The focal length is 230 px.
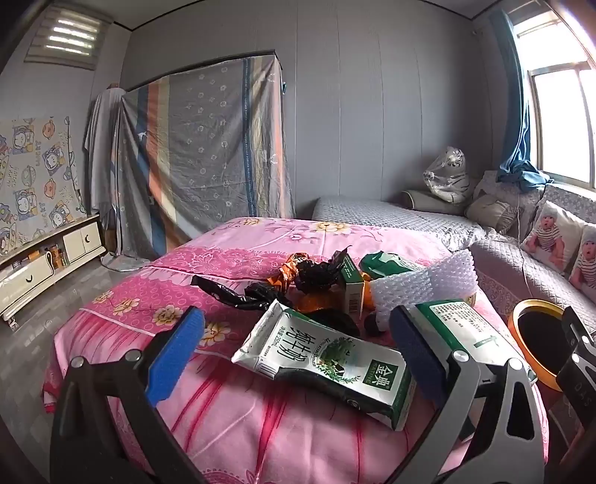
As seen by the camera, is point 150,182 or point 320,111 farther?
point 320,111

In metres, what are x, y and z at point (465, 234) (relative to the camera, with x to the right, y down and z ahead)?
(1.005, -0.044, 1.113)

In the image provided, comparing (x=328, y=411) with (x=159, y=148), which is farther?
(x=159, y=148)

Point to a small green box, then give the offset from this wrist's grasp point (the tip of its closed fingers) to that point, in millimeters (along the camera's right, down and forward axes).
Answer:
(352, 286), offset (67, 21, 143)

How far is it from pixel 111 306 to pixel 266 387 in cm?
29.4

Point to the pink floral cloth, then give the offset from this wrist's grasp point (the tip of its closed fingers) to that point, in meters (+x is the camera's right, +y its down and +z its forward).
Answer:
(231, 409), offset (-0.059, 0.114, 0.026)

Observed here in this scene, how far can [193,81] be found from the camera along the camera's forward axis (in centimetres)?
128.5

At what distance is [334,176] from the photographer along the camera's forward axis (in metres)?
1.985

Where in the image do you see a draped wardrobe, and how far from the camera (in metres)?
(201, 148), 1.467 metres

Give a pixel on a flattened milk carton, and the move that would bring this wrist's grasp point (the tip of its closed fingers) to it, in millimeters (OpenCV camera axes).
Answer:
(328,361), offset (28, 74, 58)

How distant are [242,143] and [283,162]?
325 millimetres

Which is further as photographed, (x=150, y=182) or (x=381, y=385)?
(x=150, y=182)

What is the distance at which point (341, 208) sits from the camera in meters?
1.559

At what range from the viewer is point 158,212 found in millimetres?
1618

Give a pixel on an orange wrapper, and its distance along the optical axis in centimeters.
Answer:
(287, 275), 33.9 centimeters

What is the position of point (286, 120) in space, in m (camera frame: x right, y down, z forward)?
(-0.101, -1.079, 1.840)

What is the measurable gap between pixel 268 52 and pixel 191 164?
40.02 inches

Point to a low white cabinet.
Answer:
[48, 260]

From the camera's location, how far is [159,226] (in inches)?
65.05

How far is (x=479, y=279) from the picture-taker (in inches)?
35.94

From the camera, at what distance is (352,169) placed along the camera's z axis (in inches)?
76.74

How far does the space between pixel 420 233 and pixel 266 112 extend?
1.266 meters

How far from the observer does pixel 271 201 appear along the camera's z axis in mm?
1565
